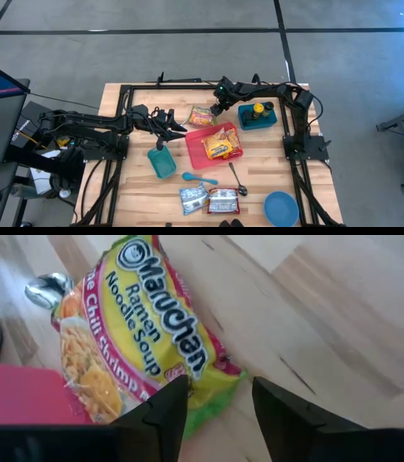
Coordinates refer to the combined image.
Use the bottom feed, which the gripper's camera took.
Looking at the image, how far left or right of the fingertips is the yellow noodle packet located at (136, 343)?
left 48 mm
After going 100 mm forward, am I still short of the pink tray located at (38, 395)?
nope
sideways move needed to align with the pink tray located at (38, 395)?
left 153 mm
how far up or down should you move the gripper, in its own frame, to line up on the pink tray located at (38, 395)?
down 44 mm
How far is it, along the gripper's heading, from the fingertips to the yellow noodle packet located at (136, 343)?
16 mm
